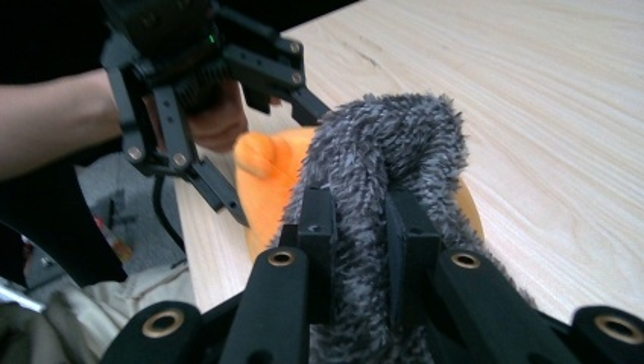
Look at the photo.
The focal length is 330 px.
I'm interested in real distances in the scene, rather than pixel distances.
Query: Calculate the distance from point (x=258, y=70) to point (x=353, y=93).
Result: approx. 20.4 cm
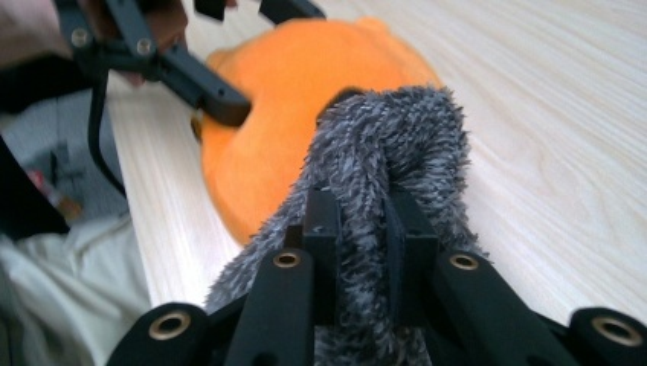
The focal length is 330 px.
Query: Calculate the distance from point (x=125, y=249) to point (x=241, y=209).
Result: approx. 26.6 cm
